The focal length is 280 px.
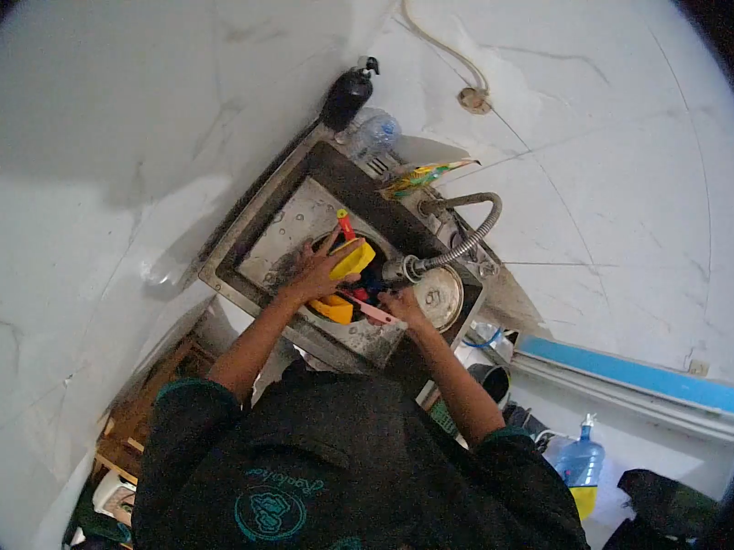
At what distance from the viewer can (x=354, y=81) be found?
41.5 cm

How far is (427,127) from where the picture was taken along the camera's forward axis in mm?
477

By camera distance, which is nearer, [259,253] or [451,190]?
[451,190]

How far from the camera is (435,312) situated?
66.5 cm

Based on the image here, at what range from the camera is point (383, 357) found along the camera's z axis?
0.813m

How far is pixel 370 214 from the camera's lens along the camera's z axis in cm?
74.8

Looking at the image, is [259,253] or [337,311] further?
[259,253]

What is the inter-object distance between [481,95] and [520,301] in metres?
0.729

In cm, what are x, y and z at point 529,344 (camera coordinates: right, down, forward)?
(103.5, 42.4, 152.5)

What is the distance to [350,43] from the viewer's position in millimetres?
332

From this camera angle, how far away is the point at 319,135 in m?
0.547

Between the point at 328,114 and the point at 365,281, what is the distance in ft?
1.190

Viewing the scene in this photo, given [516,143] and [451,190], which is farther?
[451,190]

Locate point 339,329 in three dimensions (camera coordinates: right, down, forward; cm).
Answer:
(-7.8, 15.6, 79.7)

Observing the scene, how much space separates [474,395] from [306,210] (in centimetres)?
59.2

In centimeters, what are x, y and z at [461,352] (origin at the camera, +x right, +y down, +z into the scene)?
(56.8, 45.5, 156.4)

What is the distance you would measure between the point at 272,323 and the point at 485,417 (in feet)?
1.300

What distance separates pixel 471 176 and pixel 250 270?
56.6 centimetres

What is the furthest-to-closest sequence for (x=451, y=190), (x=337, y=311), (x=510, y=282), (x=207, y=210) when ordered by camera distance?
(x=510, y=282) → (x=451, y=190) → (x=337, y=311) → (x=207, y=210)

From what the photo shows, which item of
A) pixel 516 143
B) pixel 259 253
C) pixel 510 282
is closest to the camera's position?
pixel 516 143

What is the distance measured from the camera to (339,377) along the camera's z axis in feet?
1.754

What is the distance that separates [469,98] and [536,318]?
2.681 ft

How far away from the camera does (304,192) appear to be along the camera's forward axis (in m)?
0.714
